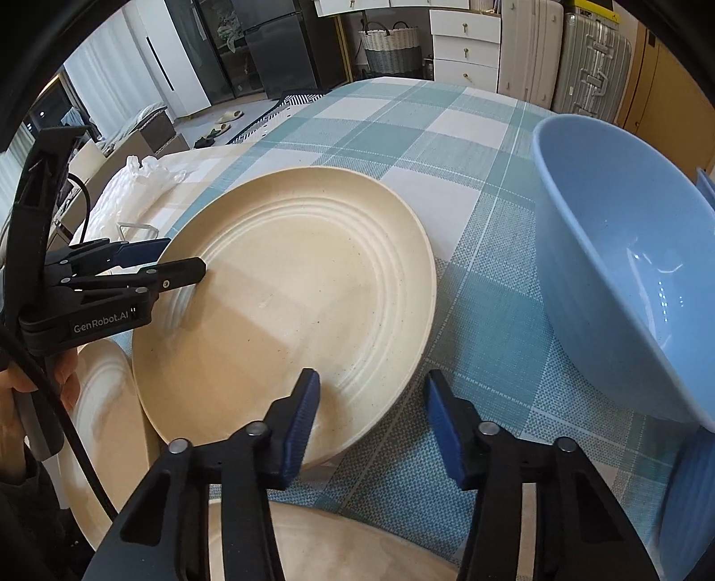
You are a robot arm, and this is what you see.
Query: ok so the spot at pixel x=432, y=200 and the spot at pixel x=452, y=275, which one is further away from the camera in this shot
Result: The spot at pixel x=432, y=200.
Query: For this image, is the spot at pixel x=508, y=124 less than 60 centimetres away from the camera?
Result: Yes.
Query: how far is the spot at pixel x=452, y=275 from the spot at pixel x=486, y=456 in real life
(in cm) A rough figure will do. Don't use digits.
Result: Twelve centimetres.
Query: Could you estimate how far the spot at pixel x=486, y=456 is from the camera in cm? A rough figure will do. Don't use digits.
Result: Seven centimetres.
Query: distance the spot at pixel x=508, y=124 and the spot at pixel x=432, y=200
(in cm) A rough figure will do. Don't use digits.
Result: Nineteen centimetres.
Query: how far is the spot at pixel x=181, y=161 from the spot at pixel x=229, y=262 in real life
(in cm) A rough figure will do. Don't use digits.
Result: Sixty-five centimetres.
